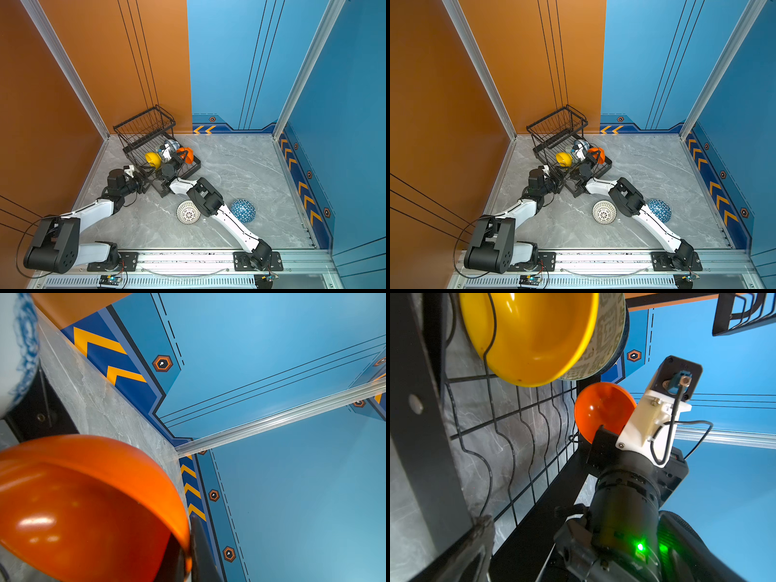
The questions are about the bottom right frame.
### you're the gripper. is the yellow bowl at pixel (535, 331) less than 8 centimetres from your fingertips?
nope

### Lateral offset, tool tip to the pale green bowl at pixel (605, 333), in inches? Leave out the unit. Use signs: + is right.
+1.3

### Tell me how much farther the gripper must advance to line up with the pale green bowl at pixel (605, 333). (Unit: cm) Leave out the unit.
15.2

